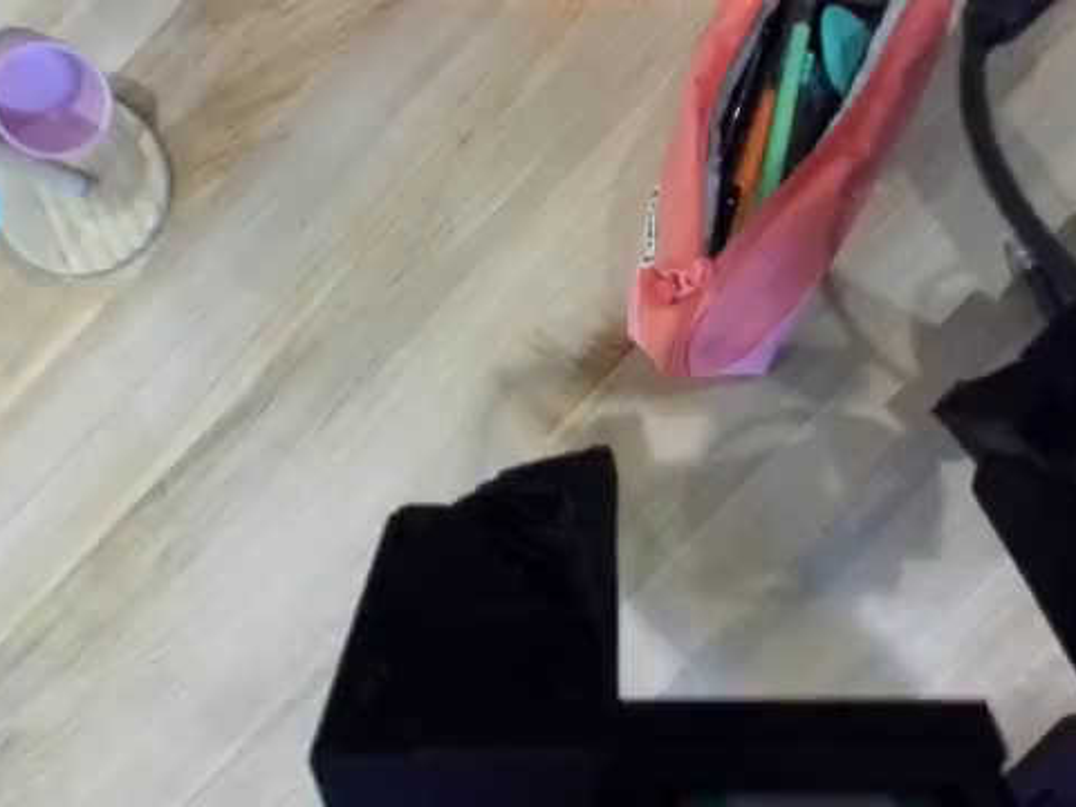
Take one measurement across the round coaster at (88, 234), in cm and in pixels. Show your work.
Actual span ≈ 10.1 cm
Edge pixels: (11, 248), (164, 160)
Apparent span = √((164 - 11)² + (248 - 160)²) = 177 px
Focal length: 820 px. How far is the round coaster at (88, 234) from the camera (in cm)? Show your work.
Depth = focal length × actual span / apparent span = 820 × 10.1 / 177 = 46.8 cm
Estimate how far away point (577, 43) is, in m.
0.441
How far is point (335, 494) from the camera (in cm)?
44.6
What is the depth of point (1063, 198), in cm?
42.0
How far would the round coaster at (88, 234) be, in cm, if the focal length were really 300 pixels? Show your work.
Depth = focal length × actual span / apparent span = 300 × 10.1 / 177 = 17.1 cm
